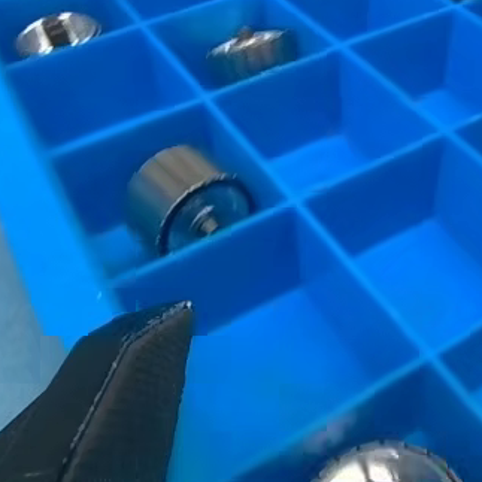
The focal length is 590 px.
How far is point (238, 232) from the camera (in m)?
0.158
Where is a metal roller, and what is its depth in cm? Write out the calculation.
Location: (182, 197)
Edge pixels: (127, 220), (226, 173)
Size in pixels = sqrt((226 - 127)^2 + (220 - 173)^2) = 110 px
Actual size ≈ 3.4 cm
Distance = focal length * actual size / size in pixels = 590 * 3.4 / 110 = 18.2 cm
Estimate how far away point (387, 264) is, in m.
0.187
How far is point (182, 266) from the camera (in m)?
0.154
